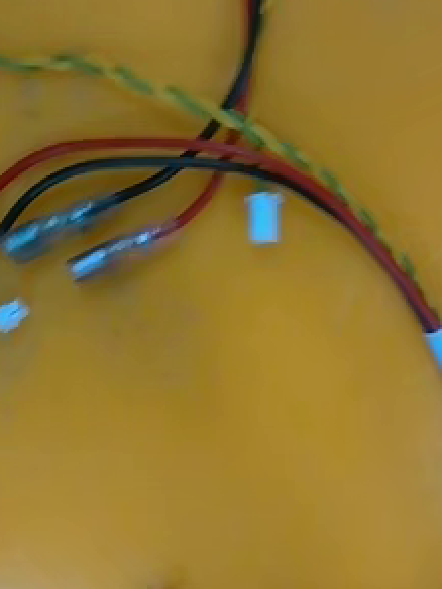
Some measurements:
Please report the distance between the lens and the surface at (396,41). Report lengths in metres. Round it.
About 0.14 metres
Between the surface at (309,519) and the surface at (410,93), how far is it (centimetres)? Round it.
About 8 centimetres
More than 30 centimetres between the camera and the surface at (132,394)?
No
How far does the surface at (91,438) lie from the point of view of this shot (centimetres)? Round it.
About 16 centimetres
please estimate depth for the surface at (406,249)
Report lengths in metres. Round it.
About 0.15 metres
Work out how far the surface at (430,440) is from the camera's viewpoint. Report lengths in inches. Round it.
About 6 inches
